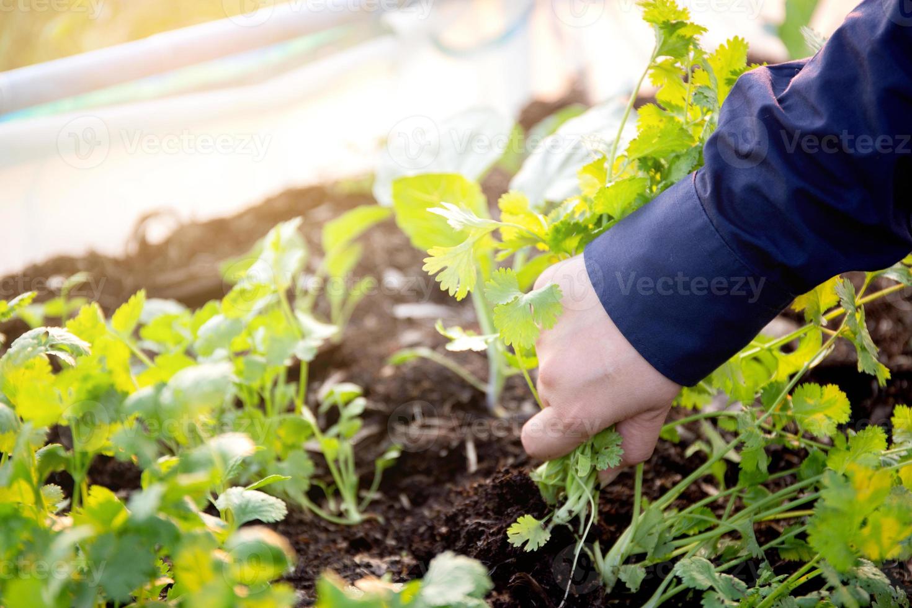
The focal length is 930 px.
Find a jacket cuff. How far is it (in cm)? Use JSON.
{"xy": [680, 287], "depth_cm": 47.9}
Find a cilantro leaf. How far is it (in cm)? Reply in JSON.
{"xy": [860, 334], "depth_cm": 48.5}
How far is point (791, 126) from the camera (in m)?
0.46
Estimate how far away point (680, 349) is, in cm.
47.9
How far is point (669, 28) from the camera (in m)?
0.48
